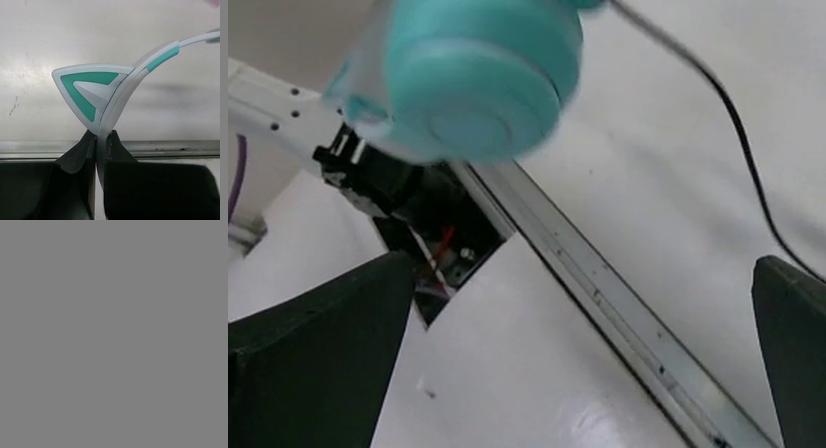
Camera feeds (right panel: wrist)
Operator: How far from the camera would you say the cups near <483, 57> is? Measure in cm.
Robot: 21.4 cm
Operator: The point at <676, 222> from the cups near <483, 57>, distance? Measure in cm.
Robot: 29.9 cm
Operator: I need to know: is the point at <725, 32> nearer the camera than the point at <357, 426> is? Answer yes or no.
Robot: No
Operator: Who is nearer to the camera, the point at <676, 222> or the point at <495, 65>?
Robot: The point at <495, 65>
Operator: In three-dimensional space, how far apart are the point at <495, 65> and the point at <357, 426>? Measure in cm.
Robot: 13.4 cm
